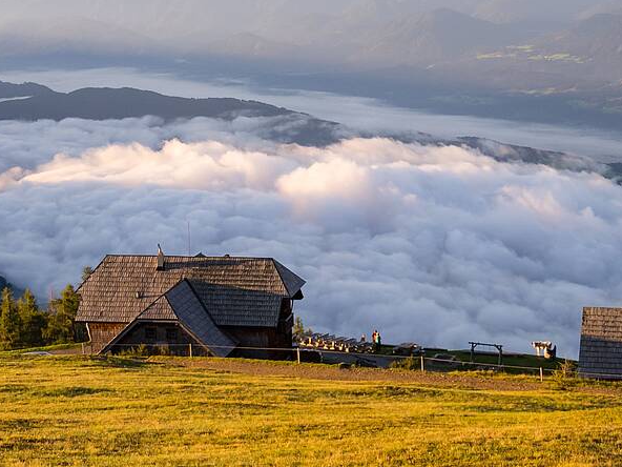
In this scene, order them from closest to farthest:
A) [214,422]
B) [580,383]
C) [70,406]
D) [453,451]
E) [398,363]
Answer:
1. [453,451]
2. [214,422]
3. [70,406]
4. [580,383]
5. [398,363]

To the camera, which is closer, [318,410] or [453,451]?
[453,451]

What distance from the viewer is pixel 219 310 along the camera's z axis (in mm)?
63253

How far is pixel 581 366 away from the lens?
54.0 meters

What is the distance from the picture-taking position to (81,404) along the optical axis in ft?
124

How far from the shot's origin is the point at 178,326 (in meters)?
60.7

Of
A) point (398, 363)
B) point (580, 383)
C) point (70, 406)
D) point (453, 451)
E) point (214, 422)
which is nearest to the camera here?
point (453, 451)

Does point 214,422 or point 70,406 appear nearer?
point 214,422

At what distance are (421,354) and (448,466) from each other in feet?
130

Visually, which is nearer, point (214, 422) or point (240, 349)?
point (214, 422)

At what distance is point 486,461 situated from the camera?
23.0 meters

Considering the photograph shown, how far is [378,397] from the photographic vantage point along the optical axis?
40376 mm

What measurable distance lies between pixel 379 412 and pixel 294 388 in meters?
7.92

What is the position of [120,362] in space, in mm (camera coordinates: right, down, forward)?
(-9330, 6443, 53368)

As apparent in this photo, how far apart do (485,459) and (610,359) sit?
32901mm

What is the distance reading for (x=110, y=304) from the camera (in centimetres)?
6401

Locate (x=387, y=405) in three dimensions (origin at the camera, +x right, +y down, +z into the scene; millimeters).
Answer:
(2798, 6190, 37410)

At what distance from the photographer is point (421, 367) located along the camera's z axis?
181 feet

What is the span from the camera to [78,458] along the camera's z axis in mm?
26064

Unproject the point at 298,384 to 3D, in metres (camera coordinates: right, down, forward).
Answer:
(-0.41, 6.28, 43.65)

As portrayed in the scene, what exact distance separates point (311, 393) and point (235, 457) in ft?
50.6

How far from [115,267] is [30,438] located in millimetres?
37149

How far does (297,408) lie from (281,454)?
35.1 feet
